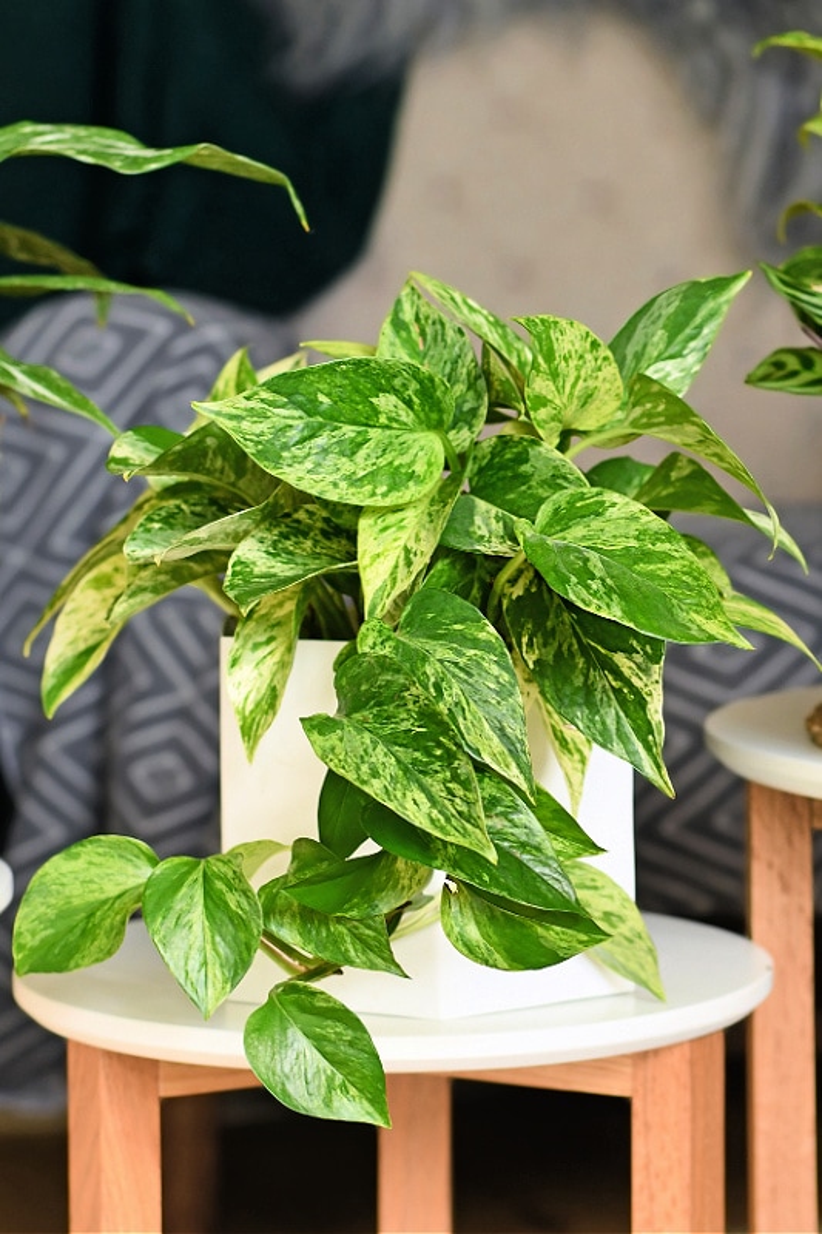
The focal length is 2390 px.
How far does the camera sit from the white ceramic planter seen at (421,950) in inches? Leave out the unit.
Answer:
39.2
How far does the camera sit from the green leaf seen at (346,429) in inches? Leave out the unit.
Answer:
34.5
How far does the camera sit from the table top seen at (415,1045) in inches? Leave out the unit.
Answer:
37.7
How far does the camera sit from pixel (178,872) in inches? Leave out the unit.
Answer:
36.5
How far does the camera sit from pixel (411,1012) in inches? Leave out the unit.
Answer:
39.4
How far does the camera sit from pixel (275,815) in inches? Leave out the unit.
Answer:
40.0
